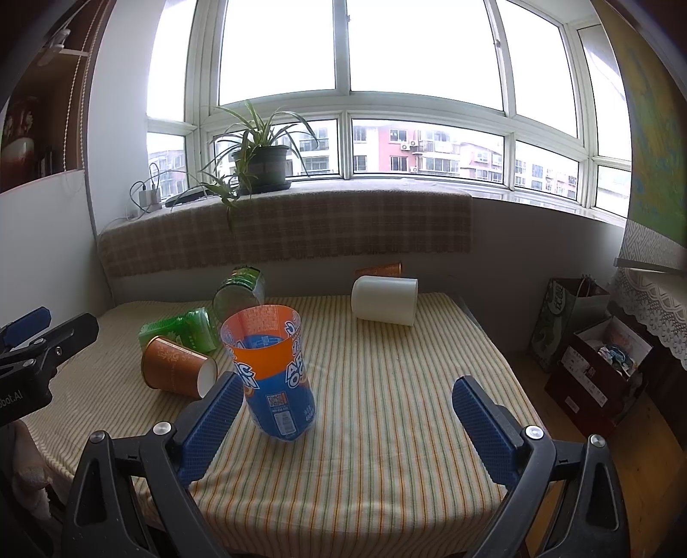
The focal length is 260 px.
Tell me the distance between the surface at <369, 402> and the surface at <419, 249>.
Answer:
approximately 13.8 inches
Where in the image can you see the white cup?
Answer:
<384, 299>
